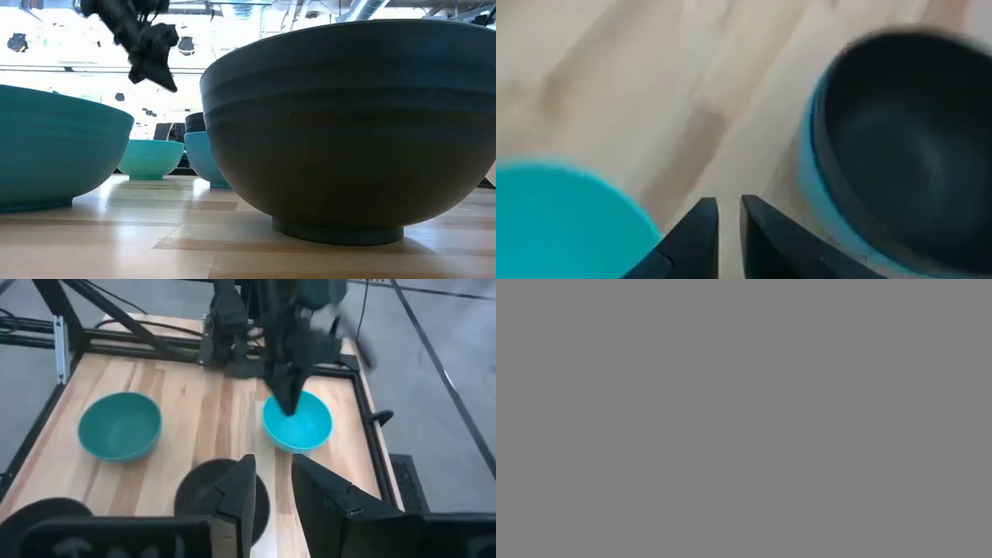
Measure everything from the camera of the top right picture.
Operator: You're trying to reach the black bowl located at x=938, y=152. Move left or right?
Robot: Right.
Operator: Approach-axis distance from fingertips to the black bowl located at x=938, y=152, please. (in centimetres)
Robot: 16.2 centimetres.
